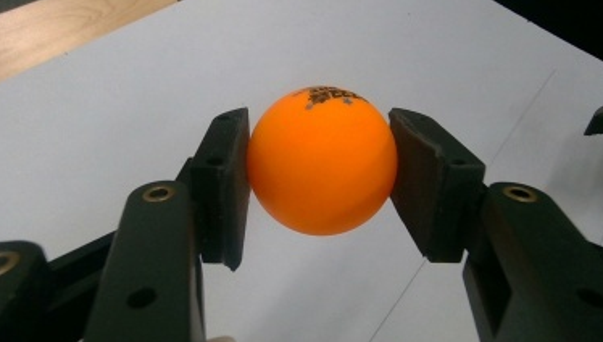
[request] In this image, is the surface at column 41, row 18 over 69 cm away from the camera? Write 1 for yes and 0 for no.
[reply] 0
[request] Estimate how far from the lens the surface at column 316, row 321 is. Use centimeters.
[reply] The surface at column 316, row 321 sits about 19.9 cm away.
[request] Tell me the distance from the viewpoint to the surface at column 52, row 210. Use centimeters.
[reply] I'd estimate 20.7 cm.
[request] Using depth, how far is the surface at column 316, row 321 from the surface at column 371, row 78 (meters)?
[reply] roughly 0.208 m
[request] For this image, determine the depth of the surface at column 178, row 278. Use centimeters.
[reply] 5.5 cm from the camera.
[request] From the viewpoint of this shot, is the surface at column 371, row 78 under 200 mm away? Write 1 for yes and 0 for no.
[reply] 0
